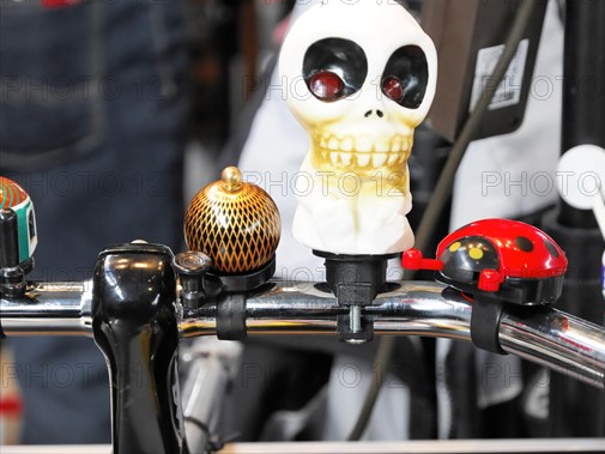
How wide must the gripper open to fit around the gold lattice bell near (x=233, y=224) in mm? Answer in JSON.
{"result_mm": 45}
How far is the gold lattice bell near (x=233, y=224) from where the picture was taken in mm? Answer in JSON.
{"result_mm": 692}
wondering how long the red bell with black spot near (x=497, y=261) is
In mm, please. Answer in JSON.
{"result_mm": 75}
In this image, is the black rubber clamp near (x=486, y=324) narrower than 30 millimeters? Answer in JSON.
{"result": true}
How far does the red bell with black spot near (x=497, y=261) lie from the point of view of this shot in mm? Answer in JSON.
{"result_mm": 685}
